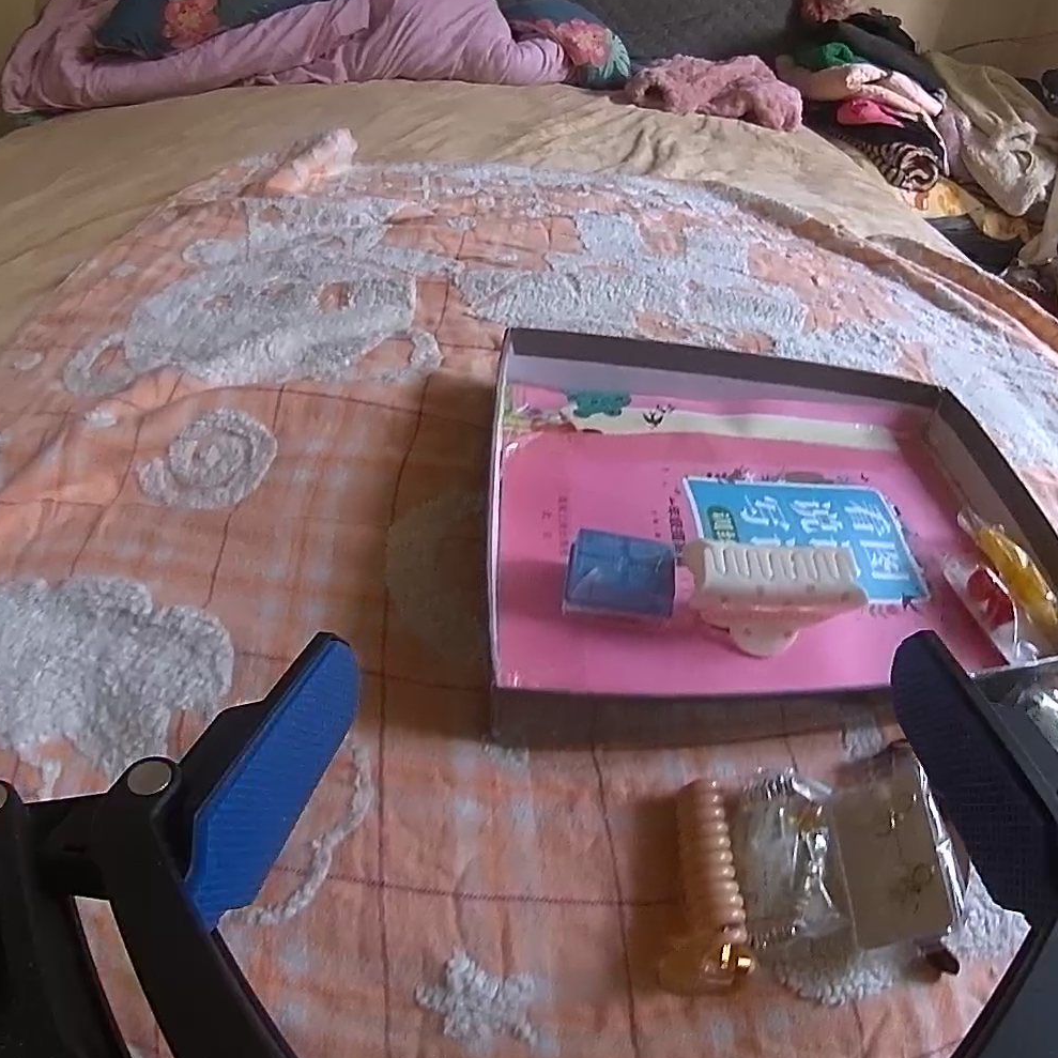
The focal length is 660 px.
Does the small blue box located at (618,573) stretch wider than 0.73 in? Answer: yes
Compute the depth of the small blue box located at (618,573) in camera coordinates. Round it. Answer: approximately 25 cm
